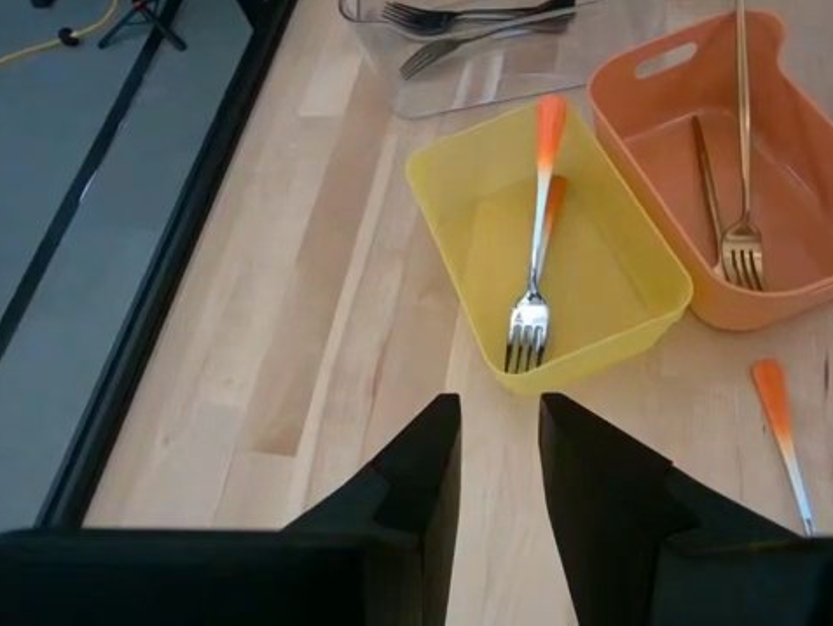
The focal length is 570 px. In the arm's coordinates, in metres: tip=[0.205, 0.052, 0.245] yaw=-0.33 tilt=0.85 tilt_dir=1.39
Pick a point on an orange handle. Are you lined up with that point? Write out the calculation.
Orange handle: at (540, 243)
Where the gripper would land if it went straight down: (541, 553)
Gap right in the image ≈ 0.017 m
Gap up in the image ≈ 0.194 m
Image right, in the arm's axes = (cos(yaw), sin(yaw)) = (cos(-0.33), sin(-0.33)) = (0.946, -0.324)
Image up, in the arm's axes = (-sin(yaw), cos(yaw)) = (0.324, 0.946)
Move = gap right × image right + gap up × image up = 0.017 × (0.946, -0.324) + 0.194 × (0.324, 0.946) = (0.079, 0.178) m
Target = tip + move = (0.205, 0.052) + (0.079, 0.178) = (0.284, 0.230) m
Distance to move = √(0.079² + 0.178²) = 0.195 m
Lined up (within 0.02 m)? 0.195 ≥ 0.02, so no
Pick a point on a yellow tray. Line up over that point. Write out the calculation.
Yellow tray: at (475, 226)
Where the gripper would land if it went straight down: (541, 553)
Gap right in the image ≈ -0.030 m
Gap up in the image ≈ 0.237 m
Image right, in the arm's axes = (cos(yaw), sin(yaw)) = (cos(-0.33), sin(-0.33)) = (0.946, -0.324)
Image up, in the arm's axes = (-sin(yaw), cos(yaw)) = (0.324, 0.946)
Move = gap right × image right + gap up × image up = -0.030 × (0.946, -0.324) + 0.237 × (0.324, 0.946) = (0.048, 0.234) m
Target = tip + move = (0.205, 0.052) + (0.048, 0.234) = (0.253, 0.286) m
Distance to move = √(0.048² + 0.234²) = 0.239 m
Lined up already (within 0.02 m)? 0.239 ≥ 0.02, so no
